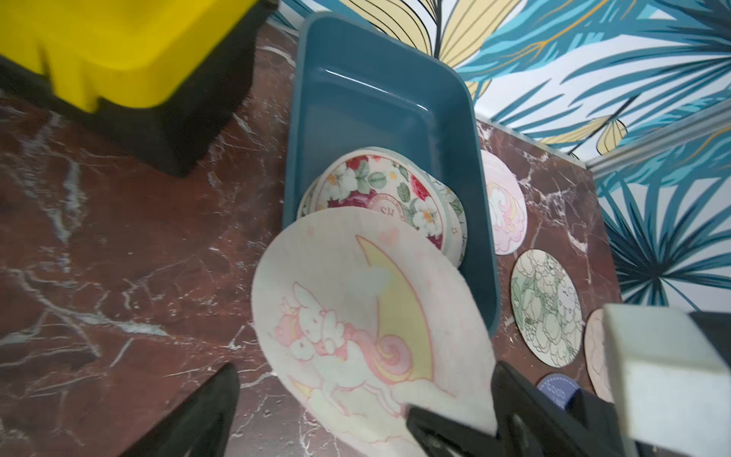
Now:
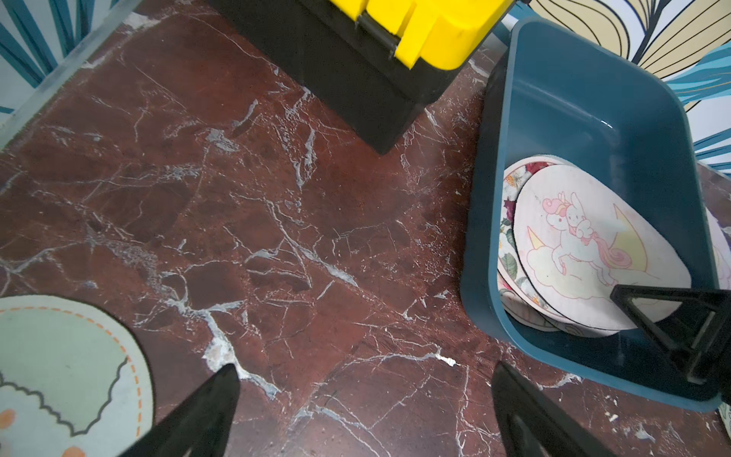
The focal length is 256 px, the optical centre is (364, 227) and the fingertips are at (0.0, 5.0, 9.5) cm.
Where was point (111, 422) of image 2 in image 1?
out of view
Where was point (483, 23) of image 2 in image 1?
[150, 61]
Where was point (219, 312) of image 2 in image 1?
out of view
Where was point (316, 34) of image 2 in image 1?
out of view
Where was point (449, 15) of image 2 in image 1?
[94, 57]
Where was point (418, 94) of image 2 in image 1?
[141, 130]
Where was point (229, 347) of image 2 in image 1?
out of view
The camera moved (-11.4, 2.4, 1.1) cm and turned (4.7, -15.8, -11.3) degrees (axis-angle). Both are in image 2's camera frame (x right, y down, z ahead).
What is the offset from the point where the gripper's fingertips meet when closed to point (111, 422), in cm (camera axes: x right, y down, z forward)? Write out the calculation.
In image 1: out of view, so can't triangulate
Depth by eye ≈ 17.8 cm
Right of the camera ≈ -17.7 cm
Down from the camera ≈ 12.8 cm
From the fingertips = (right, down, depth) - fingertips = (-17.7, 12.8, 17.8) - (0.0, 5.0, 9.5) = (-17.7, 7.8, 8.3) cm
Between the fingers? no
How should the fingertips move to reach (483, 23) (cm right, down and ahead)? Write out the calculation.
In image 1: (150, 61)
Lens distortion: small
With the camera's turn undone = (150, 61) rotated by (-4.7, 15.8, 11.3) degrees = (282, 85)
Shift in x = 282 - 483 = -201 px
Pixels from centre = 282 - 364 = -82 px
Depth = (focal length * move right - pixels from centre * move ahead) / shift = (256 * (-11.4) - (-82) * 1.1) / (-201) = (-2918.4 - (-90.2)) / (-201) = -2828.2 / (-201) = 14.1 cm
Right of the camera ≈ 6.6 cm
Down from the camera ≈ -10.5 cm
From the fingertips = (right, down, depth) - fingertips = (6.6, -10.5, 14.1) - (0.0, 5.0, 9.5) = (6.6, -15.5, 4.6) cm
Between the fingers? no
